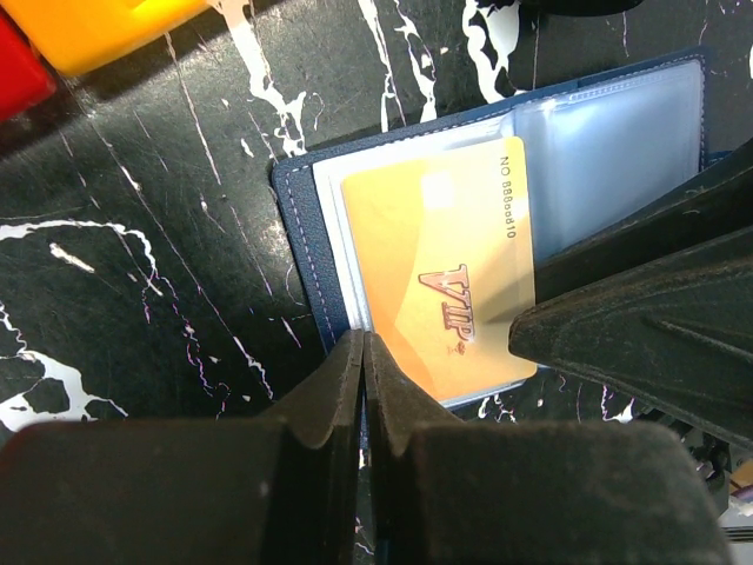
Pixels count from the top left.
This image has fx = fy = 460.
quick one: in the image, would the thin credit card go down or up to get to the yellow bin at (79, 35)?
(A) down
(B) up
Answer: (B) up
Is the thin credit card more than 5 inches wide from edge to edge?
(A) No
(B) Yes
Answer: (A) No
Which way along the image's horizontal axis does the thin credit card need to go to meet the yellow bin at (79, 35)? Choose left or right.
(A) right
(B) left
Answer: (B) left
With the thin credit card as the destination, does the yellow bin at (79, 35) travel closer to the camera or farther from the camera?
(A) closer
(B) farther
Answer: (B) farther
